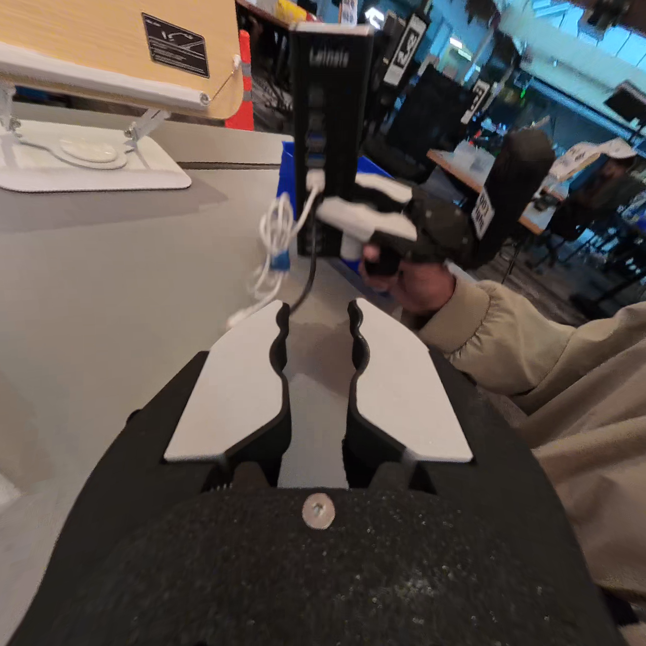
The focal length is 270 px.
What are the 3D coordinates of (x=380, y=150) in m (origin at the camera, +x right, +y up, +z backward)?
(0.447, 1.338, -2.099)

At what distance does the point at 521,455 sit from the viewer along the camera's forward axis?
2.44 inches

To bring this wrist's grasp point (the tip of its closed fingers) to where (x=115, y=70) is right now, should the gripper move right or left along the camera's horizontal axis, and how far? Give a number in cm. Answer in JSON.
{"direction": "left", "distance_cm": 21.4}

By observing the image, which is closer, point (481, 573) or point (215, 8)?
point (481, 573)

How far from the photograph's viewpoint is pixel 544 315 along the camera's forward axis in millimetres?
2497

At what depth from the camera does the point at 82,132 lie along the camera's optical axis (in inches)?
16.09

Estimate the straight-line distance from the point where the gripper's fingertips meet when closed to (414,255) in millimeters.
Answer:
132

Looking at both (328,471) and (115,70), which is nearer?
(328,471)

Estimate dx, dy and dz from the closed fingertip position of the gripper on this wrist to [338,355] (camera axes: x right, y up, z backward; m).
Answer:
(0.021, -0.050, -0.189)

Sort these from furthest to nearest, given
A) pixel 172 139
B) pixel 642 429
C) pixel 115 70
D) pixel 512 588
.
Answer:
pixel 172 139 → pixel 115 70 → pixel 642 429 → pixel 512 588

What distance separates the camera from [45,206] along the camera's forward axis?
0.304 meters

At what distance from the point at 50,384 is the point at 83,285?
10.5 cm

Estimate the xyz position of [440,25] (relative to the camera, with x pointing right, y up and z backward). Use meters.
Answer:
(2.165, 5.470, -4.976)

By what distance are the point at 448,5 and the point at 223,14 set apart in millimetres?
7279

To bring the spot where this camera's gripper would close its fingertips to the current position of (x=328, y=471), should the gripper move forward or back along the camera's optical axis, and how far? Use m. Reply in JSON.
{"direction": "forward", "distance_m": 0.099}

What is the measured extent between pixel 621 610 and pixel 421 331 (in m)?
0.254

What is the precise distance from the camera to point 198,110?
0.349m

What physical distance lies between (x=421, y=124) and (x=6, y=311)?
2654mm

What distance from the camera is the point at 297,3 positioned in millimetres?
4214

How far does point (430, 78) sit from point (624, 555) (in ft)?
8.953

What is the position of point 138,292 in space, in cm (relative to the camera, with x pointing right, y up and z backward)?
(-19.2, 3.2, -28.2)

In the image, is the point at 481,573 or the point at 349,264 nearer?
the point at 481,573

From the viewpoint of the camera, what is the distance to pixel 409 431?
0.067m

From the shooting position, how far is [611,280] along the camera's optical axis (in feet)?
14.545

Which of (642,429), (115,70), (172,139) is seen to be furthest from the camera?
(172,139)

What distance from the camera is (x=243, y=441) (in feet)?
0.212
